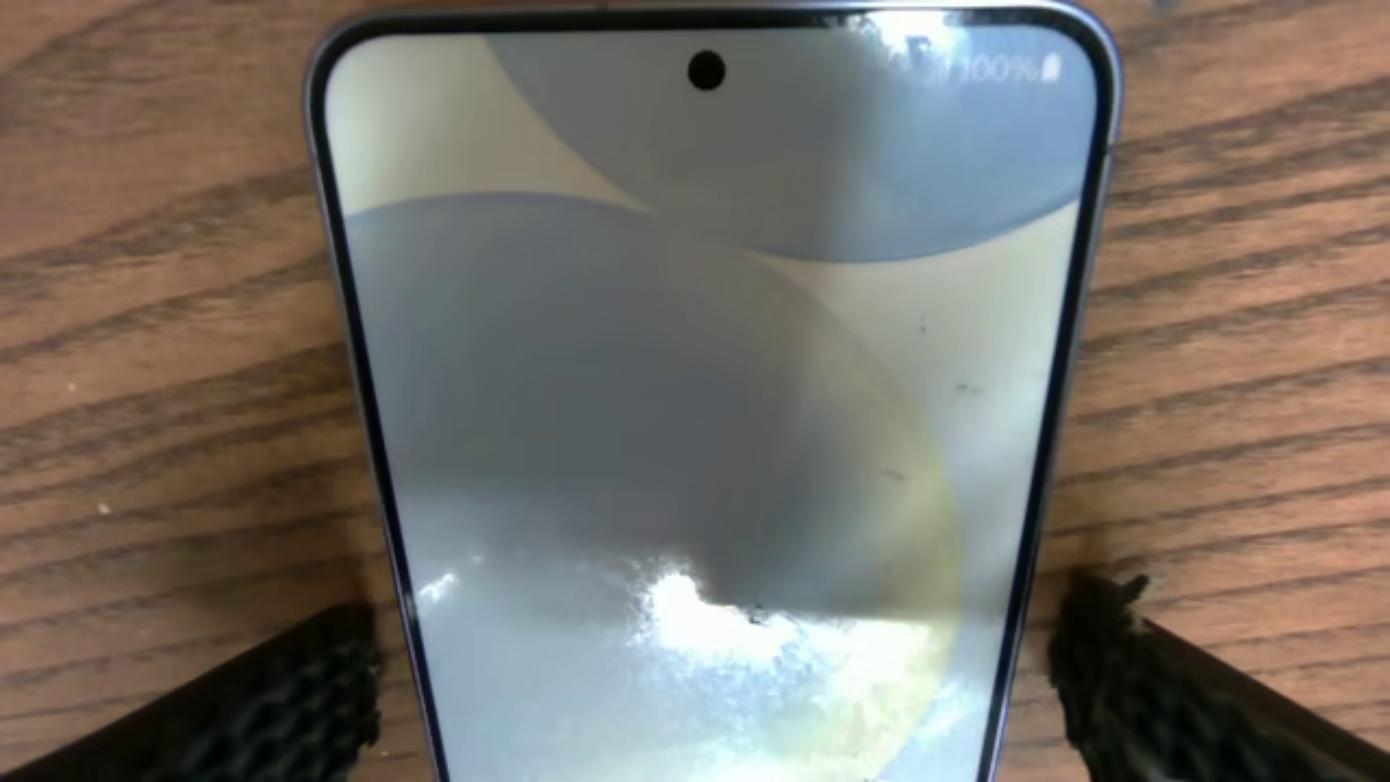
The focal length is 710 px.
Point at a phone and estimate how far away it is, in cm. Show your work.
Location: (711, 226)
Endpoints: (362, 398), (1064, 391)
Size in pixels = √((1064 - 362)² + (398 - 391)²) = 702 px
Real size ≈ 8.1 cm
Depth = focal length · real size / size in pixels = 710 · 8.1 / 702 = 8.2 cm
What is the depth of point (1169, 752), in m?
0.08
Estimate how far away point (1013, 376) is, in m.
0.08
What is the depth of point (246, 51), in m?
0.07
